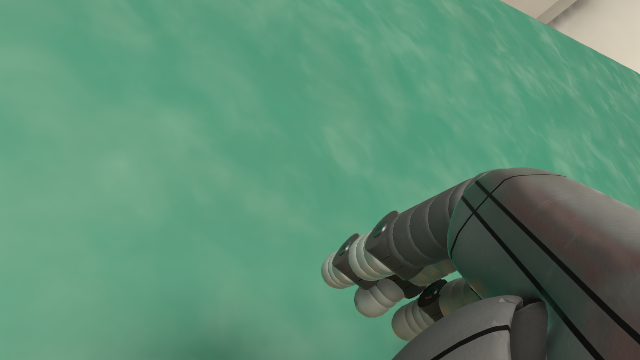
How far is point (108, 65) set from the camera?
0.266 m

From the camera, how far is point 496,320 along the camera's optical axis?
7.5 cm

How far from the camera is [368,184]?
34.2 cm

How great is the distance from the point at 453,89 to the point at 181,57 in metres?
0.260

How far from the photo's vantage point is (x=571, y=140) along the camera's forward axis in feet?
1.966

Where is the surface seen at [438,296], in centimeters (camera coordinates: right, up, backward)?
(3.5, -3.5, -17.4)

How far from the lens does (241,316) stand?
0.240 metres

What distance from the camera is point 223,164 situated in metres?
0.278

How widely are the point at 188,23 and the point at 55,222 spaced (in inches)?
5.78

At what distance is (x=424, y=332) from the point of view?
0.083 metres

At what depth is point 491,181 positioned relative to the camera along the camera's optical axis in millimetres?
109

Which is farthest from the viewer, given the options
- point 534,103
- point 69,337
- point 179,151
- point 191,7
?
point 534,103

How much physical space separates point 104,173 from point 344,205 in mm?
131

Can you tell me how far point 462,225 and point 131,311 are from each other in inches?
5.83

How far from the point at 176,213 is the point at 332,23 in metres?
0.221

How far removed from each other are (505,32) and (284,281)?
49.0cm

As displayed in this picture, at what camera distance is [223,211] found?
0.263 metres

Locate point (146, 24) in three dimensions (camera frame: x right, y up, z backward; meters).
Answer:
(-0.088, 0.079, -0.295)

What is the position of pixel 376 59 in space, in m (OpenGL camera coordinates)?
(0.041, 0.088, -0.428)

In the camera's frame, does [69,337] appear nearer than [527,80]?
Yes

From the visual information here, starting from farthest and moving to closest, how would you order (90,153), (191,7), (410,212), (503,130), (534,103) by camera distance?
(534,103) > (503,130) > (191,7) > (90,153) > (410,212)

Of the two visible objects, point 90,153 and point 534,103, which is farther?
point 534,103

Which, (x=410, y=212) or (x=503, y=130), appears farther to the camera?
(x=503, y=130)
